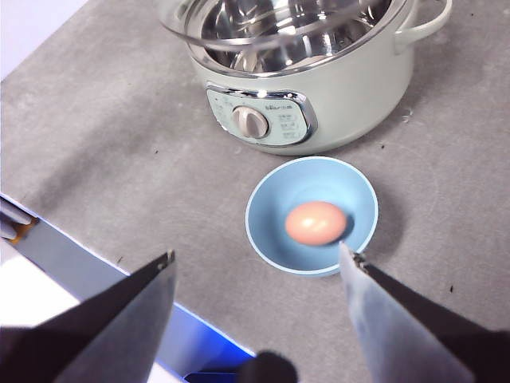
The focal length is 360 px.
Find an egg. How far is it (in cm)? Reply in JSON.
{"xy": [315, 223], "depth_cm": 33.6}
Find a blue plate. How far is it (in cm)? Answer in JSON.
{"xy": [308, 179], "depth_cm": 37.2}
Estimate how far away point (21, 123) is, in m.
0.64
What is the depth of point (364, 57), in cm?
31.6
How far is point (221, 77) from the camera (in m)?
0.34
